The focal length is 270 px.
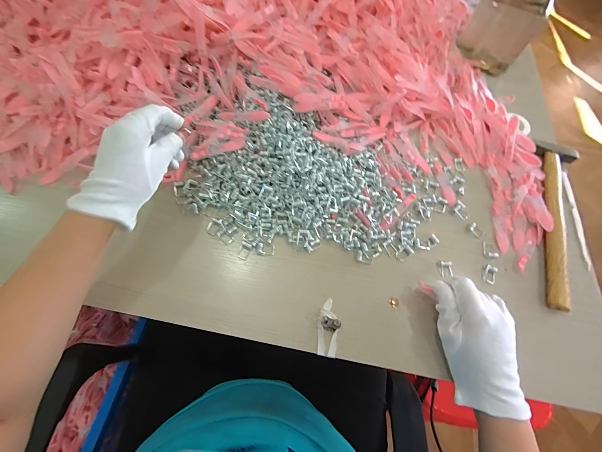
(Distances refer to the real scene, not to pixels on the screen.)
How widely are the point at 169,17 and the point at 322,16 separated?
238 mm

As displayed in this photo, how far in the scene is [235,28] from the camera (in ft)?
1.343

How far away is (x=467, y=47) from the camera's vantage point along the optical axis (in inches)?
21.02

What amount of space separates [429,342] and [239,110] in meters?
0.410

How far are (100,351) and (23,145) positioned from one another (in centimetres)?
33.7

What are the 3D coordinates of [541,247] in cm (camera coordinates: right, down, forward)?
(32.7, 2.9, 36.5)

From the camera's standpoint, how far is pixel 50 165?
38.3 centimetres

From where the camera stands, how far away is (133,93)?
1.314ft

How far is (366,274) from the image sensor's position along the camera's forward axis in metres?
0.348

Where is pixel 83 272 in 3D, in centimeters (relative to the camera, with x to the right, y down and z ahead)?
(-21.7, 4.6, 26.8)

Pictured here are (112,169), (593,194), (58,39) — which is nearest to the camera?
(112,169)

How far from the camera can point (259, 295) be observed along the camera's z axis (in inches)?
13.11

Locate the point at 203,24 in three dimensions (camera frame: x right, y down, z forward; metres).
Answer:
(-0.143, -0.295, 0.393)

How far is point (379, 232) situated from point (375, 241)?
13 mm

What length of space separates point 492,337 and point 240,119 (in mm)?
415

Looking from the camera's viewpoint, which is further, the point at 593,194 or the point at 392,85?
the point at 593,194

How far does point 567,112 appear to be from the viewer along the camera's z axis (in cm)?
157.5

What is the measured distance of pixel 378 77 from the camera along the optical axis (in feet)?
1.374

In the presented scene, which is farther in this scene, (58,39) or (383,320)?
(58,39)

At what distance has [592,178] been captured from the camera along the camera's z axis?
1406 millimetres

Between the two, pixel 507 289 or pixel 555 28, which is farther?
pixel 555 28

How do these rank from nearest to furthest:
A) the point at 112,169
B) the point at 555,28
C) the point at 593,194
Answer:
the point at 112,169
the point at 593,194
the point at 555,28

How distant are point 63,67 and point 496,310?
633mm
